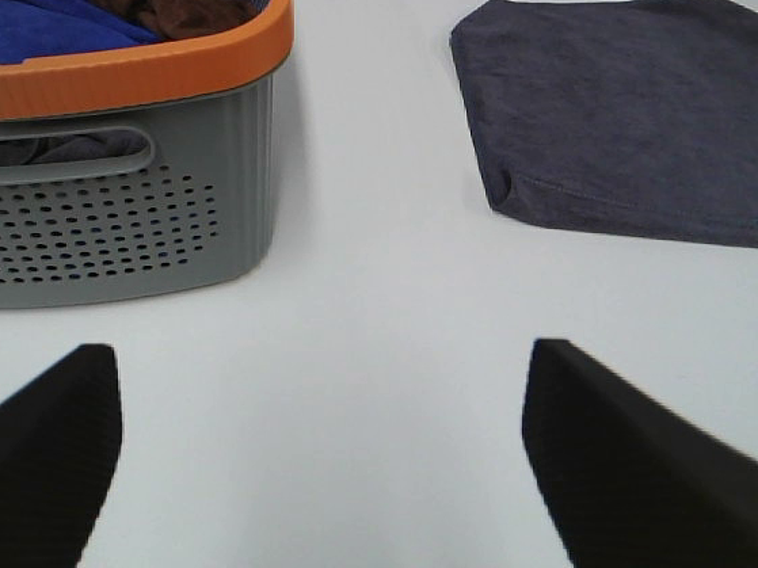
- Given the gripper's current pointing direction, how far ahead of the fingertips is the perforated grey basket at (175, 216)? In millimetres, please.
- 246 millimetres
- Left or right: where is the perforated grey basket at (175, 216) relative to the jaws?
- left
